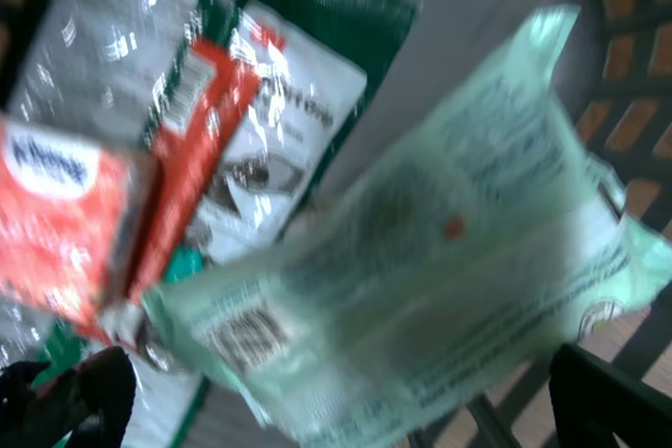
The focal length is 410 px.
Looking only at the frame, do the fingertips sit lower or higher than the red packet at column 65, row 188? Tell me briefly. In the frame, the fingertips appear lower than the red packet at column 65, row 188.
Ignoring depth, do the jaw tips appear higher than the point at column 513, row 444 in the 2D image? yes
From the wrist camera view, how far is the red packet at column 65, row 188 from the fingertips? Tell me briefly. roughly 13.5 centimetres
